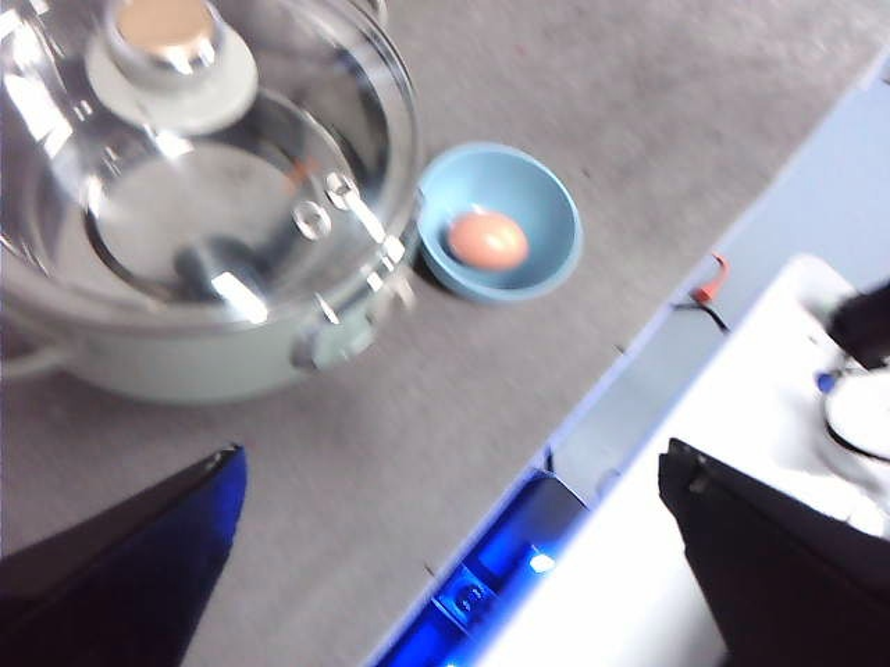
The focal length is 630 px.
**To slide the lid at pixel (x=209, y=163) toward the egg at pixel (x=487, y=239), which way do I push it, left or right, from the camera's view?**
right

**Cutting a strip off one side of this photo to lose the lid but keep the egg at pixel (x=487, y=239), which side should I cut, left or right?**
left

